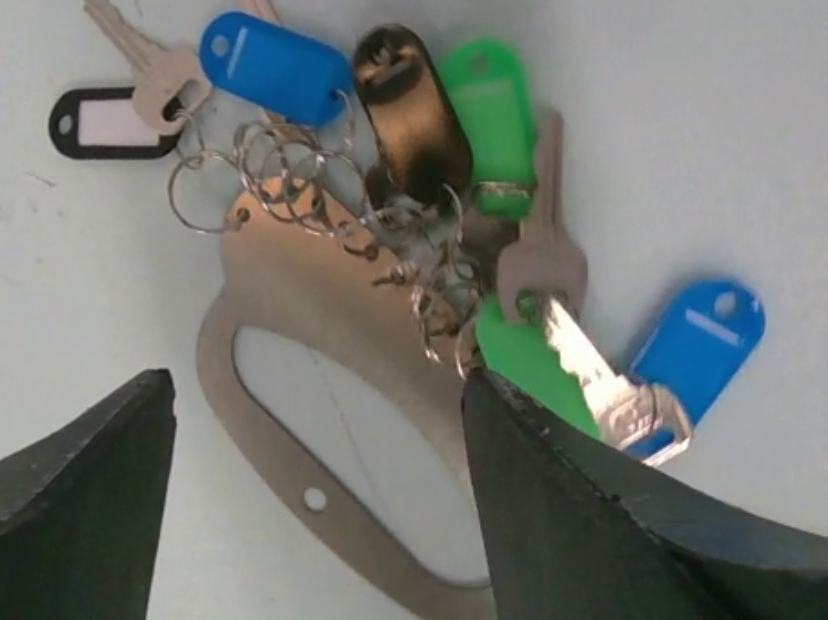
Viewing the camera frame correctly, on which side of the gripper is the silver key @ (168, 66), right or left? Format: JSON
Answer: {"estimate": "left"}
Exchanging the green tag @ (483, 70) with the silver key @ (168, 66), does the silver key @ (168, 66) travel toward the image's right or left side? Format: JSON
Answer: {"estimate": "right"}
